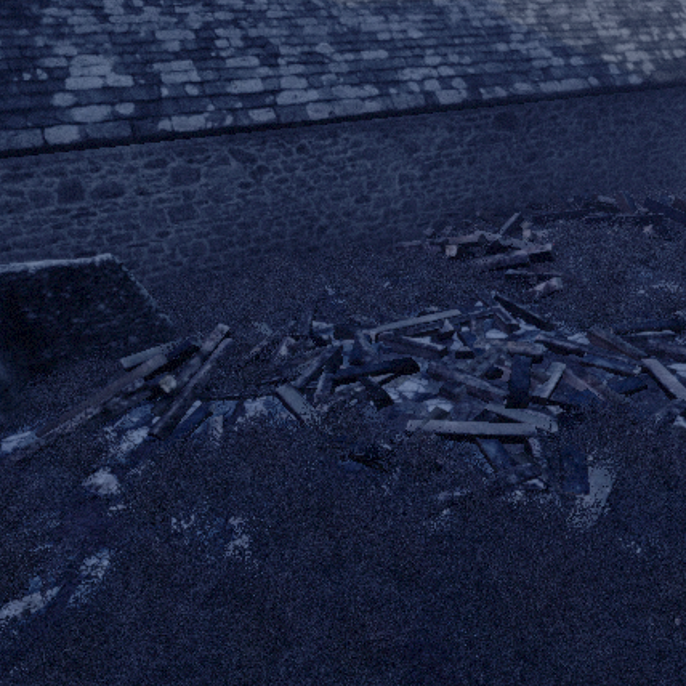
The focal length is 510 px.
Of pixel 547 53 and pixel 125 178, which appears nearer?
pixel 125 178

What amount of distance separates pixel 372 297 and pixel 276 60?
15.9 feet

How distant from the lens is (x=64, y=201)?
862 centimetres

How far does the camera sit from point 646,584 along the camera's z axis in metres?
3.40

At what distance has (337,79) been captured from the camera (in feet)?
31.3

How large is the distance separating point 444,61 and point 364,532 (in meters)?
9.59

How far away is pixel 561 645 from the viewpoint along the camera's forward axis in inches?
123

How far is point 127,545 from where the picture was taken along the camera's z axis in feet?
15.5

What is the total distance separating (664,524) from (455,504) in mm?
1735

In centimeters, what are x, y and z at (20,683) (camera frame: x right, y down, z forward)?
(-207, 221, 349)

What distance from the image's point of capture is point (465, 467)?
480 centimetres

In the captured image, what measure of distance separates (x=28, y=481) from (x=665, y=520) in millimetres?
5908

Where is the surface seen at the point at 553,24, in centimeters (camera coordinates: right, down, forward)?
(479, -719, 1128)

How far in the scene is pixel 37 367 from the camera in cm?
708

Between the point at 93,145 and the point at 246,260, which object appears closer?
the point at 93,145

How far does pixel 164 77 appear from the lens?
8869mm

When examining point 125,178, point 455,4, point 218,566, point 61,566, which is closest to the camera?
point 218,566

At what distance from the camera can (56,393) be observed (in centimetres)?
687

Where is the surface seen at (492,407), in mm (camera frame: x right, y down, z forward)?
(1706, 735, 5662)

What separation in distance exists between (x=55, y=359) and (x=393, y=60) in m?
8.02

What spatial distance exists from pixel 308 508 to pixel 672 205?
34.9 feet

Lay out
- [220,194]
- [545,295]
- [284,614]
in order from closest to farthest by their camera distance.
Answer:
[284,614] < [545,295] < [220,194]

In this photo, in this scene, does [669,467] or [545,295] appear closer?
[669,467]
